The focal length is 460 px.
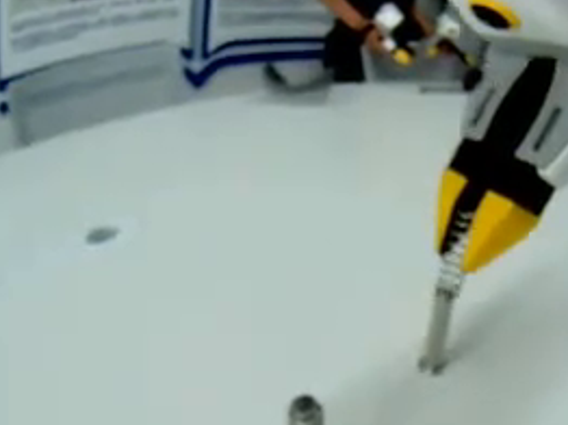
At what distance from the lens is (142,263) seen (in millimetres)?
409

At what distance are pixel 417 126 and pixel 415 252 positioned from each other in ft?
1.689

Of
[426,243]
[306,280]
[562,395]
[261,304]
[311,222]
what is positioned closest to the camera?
[562,395]

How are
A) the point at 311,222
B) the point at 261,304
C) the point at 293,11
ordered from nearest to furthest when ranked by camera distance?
the point at 261,304 → the point at 311,222 → the point at 293,11

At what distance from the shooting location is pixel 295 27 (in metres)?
2.478

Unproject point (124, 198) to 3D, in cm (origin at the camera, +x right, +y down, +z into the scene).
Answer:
(-20.1, -2.5, 55.5)

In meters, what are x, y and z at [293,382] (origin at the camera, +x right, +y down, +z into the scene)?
(0.003, 0.102, 0.268)

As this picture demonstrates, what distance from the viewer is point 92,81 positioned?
956mm

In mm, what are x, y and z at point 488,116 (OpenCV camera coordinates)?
(109, -58, 236)

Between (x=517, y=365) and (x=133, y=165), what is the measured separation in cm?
58.6

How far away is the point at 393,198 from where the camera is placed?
0.529 m

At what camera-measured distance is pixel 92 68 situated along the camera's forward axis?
0.946 meters

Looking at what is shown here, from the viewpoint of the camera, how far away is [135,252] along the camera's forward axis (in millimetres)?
429

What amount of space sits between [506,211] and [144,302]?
10.81 inches

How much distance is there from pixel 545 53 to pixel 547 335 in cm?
21.0

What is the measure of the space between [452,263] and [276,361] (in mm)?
128

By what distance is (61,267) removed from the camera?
41.3cm

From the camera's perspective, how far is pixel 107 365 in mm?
290

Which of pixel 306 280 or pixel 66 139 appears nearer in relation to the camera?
pixel 306 280

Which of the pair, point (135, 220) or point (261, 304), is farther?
point (135, 220)

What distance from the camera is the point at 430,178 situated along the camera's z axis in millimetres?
592

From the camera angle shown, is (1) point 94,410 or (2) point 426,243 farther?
(2) point 426,243

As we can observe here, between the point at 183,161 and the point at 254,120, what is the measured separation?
0.866ft
